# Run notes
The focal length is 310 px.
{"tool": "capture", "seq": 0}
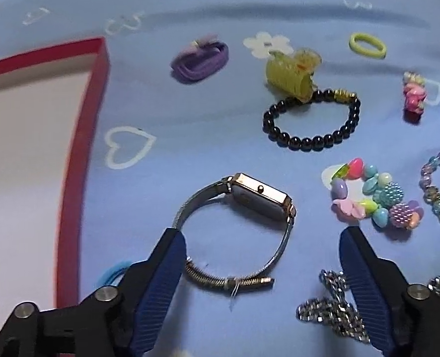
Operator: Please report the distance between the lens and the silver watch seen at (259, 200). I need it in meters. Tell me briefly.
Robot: Maybe 0.157 m.
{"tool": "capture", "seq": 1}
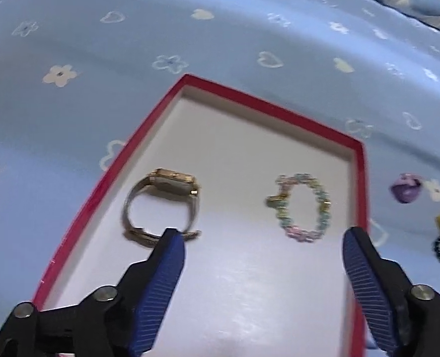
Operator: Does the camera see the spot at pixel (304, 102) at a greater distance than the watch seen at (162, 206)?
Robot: yes
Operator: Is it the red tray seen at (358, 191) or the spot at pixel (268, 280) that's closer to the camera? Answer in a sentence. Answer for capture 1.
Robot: The nearer one is the spot at pixel (268, 280).
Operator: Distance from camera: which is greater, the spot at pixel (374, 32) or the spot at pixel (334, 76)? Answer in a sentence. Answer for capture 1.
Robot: It's the spot at pixel (374, 32).
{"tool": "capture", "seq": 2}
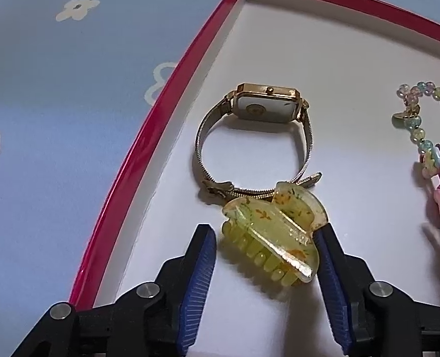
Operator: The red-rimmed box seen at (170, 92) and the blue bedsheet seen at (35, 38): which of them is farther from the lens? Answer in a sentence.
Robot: It's the blue bedsheet.
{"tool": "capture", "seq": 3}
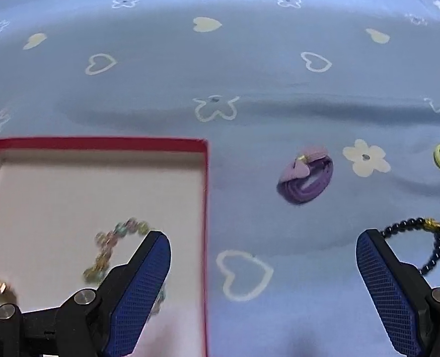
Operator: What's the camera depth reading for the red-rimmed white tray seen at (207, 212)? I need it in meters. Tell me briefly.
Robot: Looks like 0.224 m.
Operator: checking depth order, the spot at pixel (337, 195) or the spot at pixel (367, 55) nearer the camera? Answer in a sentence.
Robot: The nearer one is the spot at pixel (337, 195).
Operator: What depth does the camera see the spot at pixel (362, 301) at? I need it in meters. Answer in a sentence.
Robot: I'd estimate 0.183 m.
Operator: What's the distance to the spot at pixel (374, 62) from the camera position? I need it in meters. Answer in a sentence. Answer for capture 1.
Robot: The depth is 0.492 m.
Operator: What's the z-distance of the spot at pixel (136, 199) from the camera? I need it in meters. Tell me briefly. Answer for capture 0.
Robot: Looks like 0.174 m.
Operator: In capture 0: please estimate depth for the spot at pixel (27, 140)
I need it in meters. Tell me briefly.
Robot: Looks like 0.198 m.
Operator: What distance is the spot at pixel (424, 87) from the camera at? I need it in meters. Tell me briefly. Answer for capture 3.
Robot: Approximately 0.302 m.
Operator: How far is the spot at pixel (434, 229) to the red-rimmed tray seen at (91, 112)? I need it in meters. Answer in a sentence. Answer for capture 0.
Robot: My estimate is 0.236 m.
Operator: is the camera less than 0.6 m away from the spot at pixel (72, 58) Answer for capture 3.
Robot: yes
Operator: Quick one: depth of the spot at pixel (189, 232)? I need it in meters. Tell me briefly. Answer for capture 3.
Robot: About 0.213 m from the camera.
